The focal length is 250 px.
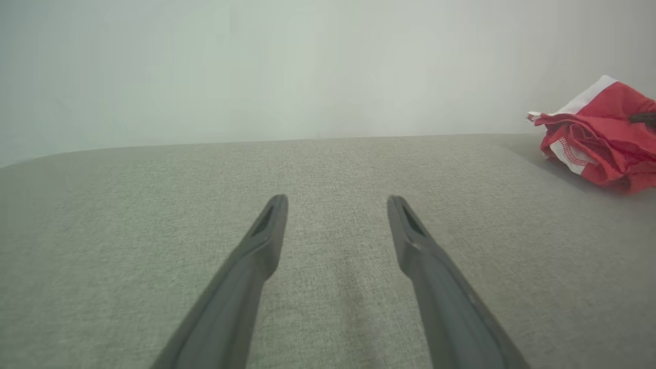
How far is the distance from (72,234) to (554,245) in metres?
0.374

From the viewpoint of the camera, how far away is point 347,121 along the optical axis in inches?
21.03

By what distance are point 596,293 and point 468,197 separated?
111 mm

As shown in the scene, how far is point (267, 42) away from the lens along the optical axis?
1.391ft

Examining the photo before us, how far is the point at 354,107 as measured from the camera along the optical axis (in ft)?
1.710

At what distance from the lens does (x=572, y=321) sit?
14.1 centimetres

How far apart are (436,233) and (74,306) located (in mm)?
241

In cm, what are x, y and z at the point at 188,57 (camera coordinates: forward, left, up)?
(41.0, 24.0, 23.6)

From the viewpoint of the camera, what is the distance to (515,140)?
382 millimetres

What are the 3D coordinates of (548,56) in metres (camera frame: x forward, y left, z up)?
(0.543, -0.507, 0.321)

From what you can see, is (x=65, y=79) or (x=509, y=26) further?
(x=509, y=26)

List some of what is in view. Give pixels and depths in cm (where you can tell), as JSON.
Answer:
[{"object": "pale wall", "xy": [307, 67], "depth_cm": 45.9}, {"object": "garment", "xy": [600, 139]}]

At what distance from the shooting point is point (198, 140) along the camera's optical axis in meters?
0.488

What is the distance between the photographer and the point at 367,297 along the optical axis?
146 millimetres

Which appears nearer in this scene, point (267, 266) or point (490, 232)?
point (267, 266)

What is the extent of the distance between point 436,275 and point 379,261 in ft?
0.321

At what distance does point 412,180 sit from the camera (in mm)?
252

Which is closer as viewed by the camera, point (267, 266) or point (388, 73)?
point (267, 266)
